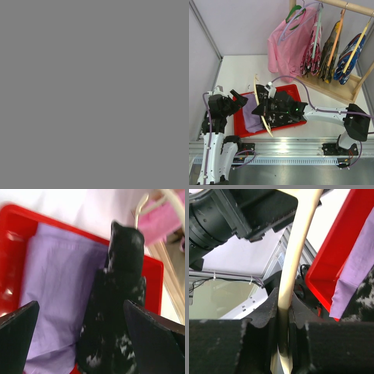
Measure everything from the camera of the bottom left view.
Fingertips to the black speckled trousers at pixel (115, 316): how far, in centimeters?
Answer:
10.9 centimeters
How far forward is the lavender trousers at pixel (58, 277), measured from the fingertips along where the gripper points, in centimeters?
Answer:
8.8 centimeters
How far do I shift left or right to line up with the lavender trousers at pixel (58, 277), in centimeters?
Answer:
3.7 centimeters left
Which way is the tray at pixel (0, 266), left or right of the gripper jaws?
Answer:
left
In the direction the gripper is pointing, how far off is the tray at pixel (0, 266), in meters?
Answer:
0.063 meters
